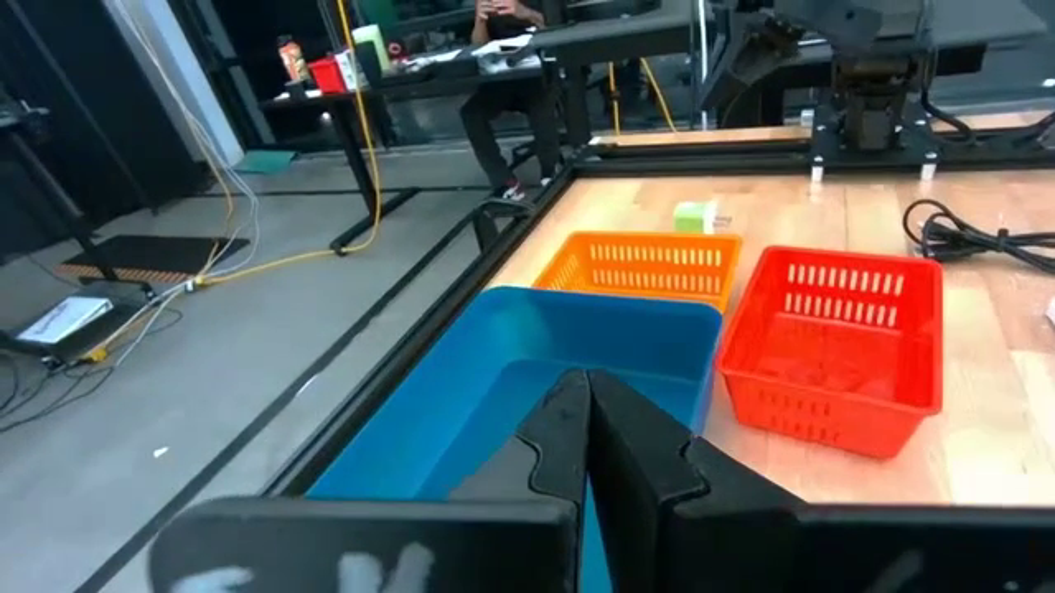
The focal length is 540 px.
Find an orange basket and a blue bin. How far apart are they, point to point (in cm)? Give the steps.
Orange basket: at (676, 266), depth ≈ 47.6 cm
Blue bin: at (525, 335), depth ≈ 43.6 cm
Difference across the image ≈ 14.7 cm
Depth difference = 47.6 − 43.6 = 4.0 cm
Distance = √(difference across the image² + depth difference²) = √(14.7² + 4.0²) = 15.2 cm
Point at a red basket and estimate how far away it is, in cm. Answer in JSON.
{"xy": [829, 356], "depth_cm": 38.5}
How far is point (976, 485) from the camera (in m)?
0.286
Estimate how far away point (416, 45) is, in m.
2.707
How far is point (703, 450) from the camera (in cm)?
6.9
